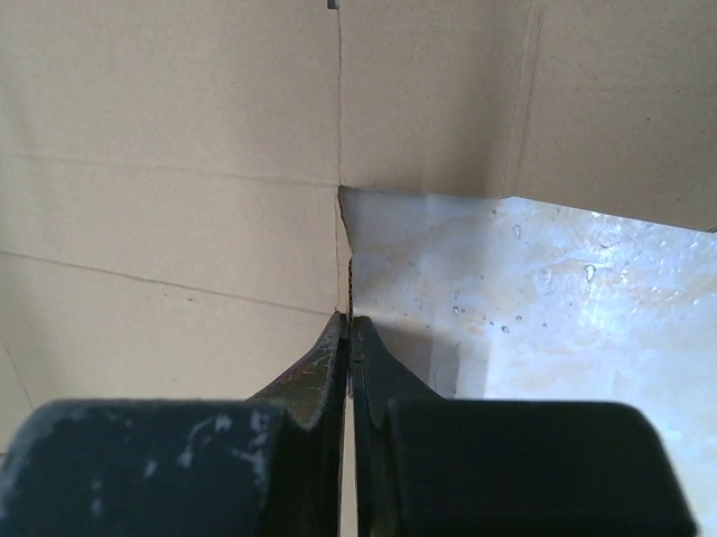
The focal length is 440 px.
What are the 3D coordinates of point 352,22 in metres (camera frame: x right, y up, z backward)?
(-0.002, 0.086, -0.150)

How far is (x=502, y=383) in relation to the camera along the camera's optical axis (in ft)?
0.625

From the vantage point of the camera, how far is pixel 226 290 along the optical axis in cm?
21.9

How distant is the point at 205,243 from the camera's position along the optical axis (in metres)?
0.210

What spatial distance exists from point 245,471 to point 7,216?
29.7 centimetres

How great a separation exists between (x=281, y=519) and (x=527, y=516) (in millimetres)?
19

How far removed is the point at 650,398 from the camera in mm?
172

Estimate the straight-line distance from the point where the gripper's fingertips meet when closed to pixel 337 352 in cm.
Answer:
4.0

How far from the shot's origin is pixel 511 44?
138mm

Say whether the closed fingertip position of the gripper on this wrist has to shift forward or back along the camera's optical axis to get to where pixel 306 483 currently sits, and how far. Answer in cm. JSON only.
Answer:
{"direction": "back", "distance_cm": 10.1}

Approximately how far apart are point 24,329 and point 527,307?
31.8 centimetres

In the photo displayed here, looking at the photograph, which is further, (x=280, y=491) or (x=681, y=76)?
(x=681, y=76)

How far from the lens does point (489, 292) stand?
0.573 feet

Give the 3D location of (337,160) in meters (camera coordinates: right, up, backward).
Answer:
(-0.008, 0.044, -0.172)

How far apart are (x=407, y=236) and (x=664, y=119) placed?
3.62 inches

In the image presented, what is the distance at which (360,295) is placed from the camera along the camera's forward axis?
194 mm

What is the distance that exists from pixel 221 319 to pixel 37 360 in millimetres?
175

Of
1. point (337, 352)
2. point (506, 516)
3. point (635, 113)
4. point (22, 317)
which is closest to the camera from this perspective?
point (506, 516)

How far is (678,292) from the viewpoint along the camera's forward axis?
0.152 metres

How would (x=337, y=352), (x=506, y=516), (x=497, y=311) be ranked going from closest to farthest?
(x=506, y=516) < (x=337, y=352) < (x=497, y=311)

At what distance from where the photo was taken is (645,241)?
5.86 inches

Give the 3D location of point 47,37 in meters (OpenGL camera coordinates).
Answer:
(-0.137, 0.104, -0.191)

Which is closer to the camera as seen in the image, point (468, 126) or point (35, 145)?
point (468, 126)

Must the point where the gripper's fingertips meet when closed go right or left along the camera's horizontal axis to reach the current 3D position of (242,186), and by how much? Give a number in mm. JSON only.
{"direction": "left", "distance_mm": 47}

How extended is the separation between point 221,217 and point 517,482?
0.625 feet

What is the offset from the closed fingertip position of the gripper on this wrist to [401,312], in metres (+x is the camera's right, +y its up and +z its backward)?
(0.022, 0.002, -0.042)

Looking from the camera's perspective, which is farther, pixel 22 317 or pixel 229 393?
pixel 22 317
